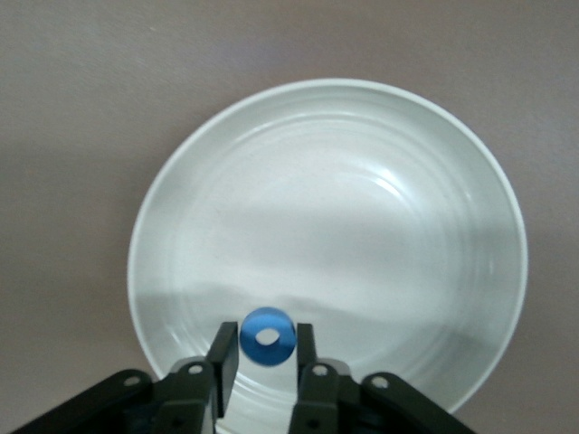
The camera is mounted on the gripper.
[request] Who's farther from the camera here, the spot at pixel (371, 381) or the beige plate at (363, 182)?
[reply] That would be the beige plate at (363, 182).
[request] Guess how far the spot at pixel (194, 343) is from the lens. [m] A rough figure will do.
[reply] The depth is 0.19m.
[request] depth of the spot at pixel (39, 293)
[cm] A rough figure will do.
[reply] About 19cm.
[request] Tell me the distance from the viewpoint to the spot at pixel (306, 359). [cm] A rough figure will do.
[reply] Its depth is about 13cm.
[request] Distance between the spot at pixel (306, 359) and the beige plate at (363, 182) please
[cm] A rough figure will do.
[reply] Roughly 10cm.
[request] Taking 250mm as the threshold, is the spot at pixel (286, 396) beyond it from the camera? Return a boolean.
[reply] false
